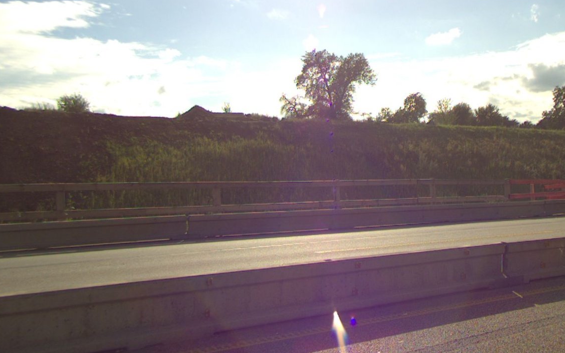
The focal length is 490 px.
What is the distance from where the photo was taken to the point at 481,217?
45.8 feet

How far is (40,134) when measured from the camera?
43.4m

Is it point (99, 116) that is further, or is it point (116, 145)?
point (99, 116)

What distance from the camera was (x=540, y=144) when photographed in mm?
68864

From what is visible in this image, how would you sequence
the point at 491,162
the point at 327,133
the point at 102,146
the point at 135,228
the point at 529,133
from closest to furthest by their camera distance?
the point at 135,228, the point at 102,146, the point at 327,133, the point at 491,162, the point at 529,133

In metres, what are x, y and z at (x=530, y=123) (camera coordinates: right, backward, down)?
(39.60, -74.60, -8.07)

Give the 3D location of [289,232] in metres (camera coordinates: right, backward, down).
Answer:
(0.18, -11.45, 1.23)

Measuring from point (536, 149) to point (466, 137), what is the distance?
1204cm

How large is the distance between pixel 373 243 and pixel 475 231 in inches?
119

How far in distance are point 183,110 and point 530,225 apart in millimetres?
46168

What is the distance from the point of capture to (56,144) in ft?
140

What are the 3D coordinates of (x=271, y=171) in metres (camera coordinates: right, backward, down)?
(-0.99, -46.13, -0.49)

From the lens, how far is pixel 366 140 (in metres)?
56.0

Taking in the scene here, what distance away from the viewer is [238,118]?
175ft

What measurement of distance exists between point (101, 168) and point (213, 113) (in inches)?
639

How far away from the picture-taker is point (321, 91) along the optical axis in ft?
257

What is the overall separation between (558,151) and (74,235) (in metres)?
73.1

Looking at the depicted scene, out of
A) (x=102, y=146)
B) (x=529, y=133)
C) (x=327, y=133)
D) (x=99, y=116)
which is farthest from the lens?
(x=529, y=133)

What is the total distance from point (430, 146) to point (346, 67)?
20646mm

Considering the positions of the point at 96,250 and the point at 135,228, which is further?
the point at 135,228

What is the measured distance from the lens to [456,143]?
2386 inches

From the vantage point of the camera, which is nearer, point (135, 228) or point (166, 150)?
point (135, 228)

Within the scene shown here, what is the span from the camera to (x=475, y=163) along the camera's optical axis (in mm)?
58203
